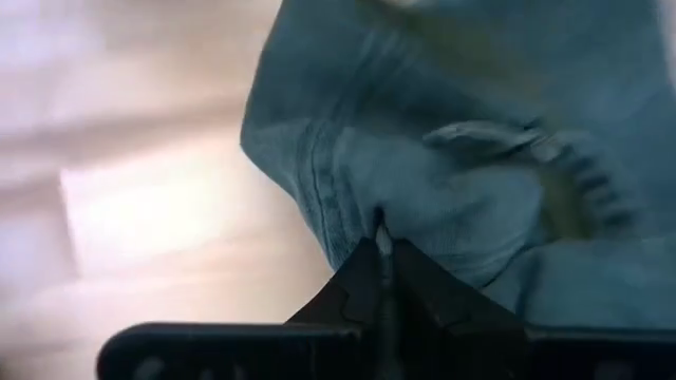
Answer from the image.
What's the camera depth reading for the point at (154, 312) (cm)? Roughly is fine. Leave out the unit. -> 14
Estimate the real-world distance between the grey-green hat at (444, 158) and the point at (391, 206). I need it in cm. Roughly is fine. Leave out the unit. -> 4
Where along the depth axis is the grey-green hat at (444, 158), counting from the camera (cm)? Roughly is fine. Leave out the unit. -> 14
